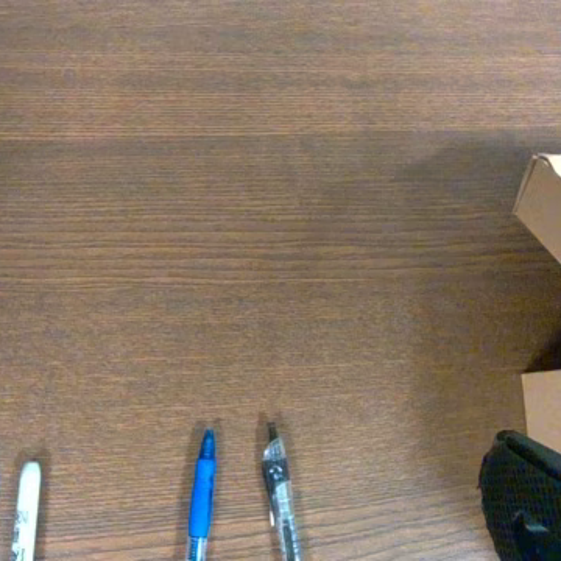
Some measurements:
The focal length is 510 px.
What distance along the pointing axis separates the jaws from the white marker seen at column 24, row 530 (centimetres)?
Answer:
11.4 centimetres from the fingertips.
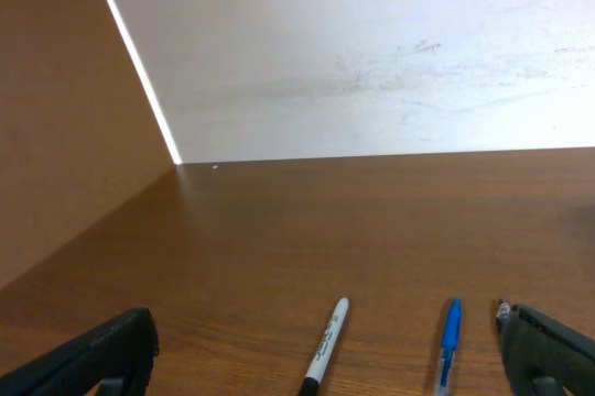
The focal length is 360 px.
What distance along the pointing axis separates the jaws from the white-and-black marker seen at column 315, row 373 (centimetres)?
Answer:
11.2 centimetres from the fingertips.
